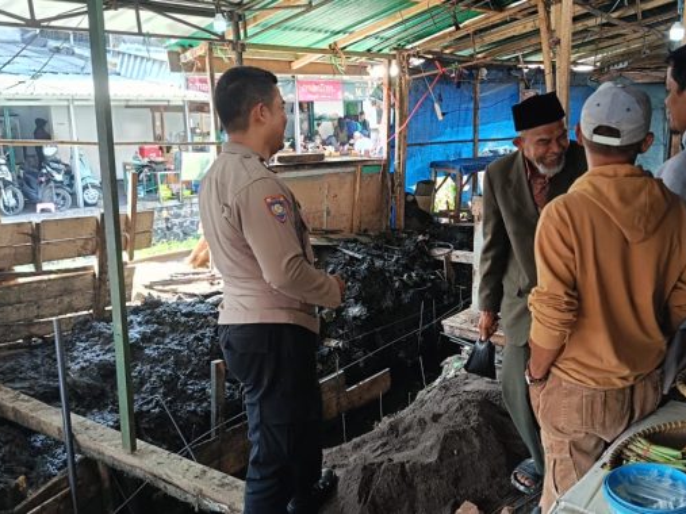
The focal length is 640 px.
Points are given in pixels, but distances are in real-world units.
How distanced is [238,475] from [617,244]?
5393 mm

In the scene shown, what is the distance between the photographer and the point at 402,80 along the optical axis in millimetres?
12298

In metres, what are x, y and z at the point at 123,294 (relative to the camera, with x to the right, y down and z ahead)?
(-1.29, 0.22, 3.89)

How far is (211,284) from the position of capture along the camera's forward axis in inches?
379

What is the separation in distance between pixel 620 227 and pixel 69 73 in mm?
17142

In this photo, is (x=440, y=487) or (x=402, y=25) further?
(x=402, y=25)

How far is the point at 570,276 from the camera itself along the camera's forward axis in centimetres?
180

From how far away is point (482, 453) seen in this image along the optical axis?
3684 mm

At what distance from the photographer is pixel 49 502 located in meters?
4.62

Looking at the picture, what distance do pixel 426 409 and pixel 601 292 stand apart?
2.93m

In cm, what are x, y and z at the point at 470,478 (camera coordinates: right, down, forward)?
(72, 124, 354)

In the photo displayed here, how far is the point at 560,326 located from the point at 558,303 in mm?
72

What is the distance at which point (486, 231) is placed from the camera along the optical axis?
2.95m

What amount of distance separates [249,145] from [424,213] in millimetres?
10791

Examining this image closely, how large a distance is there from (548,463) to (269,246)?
1345mm

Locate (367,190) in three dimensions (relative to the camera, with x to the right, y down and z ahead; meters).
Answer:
(0.49, -1.33, 12.60)

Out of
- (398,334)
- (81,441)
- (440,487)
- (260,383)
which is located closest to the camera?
(260,383)

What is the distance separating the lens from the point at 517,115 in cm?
261

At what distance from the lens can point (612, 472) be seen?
4.69 ft

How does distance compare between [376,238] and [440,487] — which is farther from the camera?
[376,238]

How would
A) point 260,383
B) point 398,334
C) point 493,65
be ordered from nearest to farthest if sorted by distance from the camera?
point 260,383
point 398,334
point 493,65

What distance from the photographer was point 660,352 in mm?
1986

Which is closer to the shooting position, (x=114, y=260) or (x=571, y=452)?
(x=571, y=452)
